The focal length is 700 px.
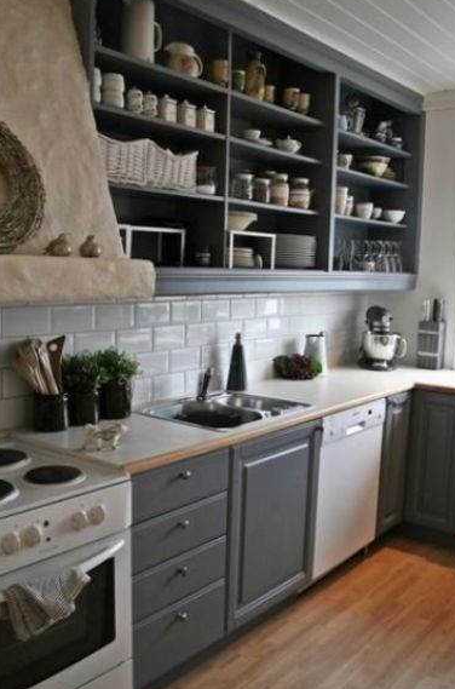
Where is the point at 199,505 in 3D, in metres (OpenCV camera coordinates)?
(-0.10, 0.54, 2.35)

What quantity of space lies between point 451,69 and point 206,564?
2.78 m

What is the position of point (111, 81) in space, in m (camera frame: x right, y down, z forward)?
(-0.39, -0.89, 2.39)

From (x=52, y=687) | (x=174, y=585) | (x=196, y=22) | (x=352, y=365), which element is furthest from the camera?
(x=352, y=365)

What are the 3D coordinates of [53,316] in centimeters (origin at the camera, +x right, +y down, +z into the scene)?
(-63, -10, 253)

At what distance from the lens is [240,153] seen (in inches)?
125

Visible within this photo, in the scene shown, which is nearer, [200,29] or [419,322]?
[200,29]

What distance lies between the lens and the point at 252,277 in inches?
117

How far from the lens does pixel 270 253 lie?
3.24 metres

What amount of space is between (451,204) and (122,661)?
319cm

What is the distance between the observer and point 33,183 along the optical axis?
80.5 inches

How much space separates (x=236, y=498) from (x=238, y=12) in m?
1.85

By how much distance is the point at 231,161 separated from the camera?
328cm

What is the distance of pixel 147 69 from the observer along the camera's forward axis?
2459mm

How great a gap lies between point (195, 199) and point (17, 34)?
3.04 feet

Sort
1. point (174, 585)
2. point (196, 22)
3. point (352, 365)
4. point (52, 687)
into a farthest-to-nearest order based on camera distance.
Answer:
point (352, 365) > point (196, 22) > point (174, 585) > point (52, 687)

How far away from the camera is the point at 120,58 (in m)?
2.35

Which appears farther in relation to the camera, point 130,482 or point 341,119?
point 341,119

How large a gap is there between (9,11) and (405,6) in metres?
1.55

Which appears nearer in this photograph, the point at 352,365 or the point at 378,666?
the point at 378,666

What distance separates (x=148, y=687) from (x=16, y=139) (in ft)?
5.82

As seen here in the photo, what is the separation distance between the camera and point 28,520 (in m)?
1.75

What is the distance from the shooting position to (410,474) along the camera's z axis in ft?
12.3
